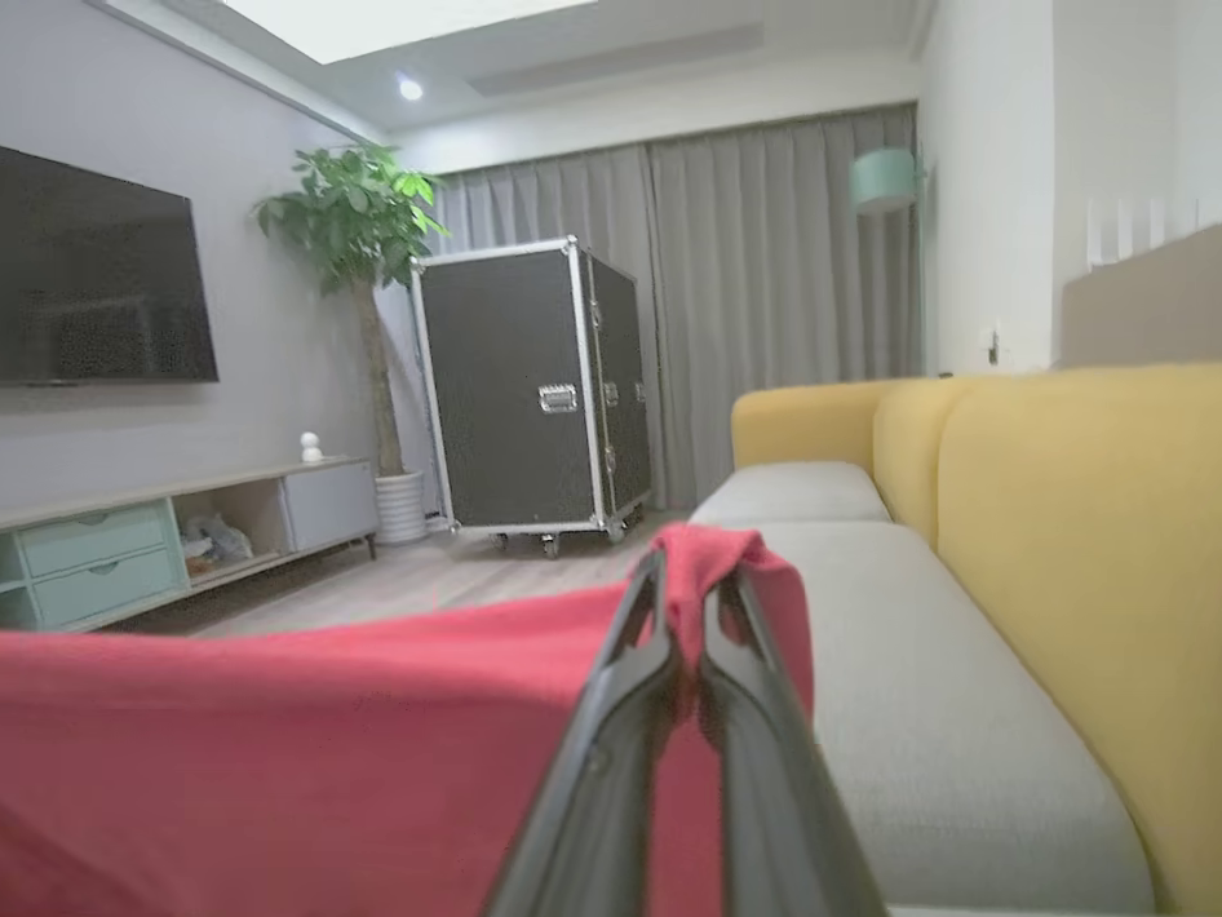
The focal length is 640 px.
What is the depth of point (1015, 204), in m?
1.772
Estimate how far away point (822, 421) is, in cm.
267.2
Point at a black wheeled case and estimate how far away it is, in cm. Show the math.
Position in the image: (527, 389)
Endpoints: (521, 246), (552, 549)
Apparent size = √((552 − 521)² + (549 − 246)²) = 305 px
True size ≈ 124.4 cm
Distance from the camera = focal length × true size ÷ apparent size = 640 × 124.4 ÷ 305 = 261.0 cm
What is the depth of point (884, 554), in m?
1.198
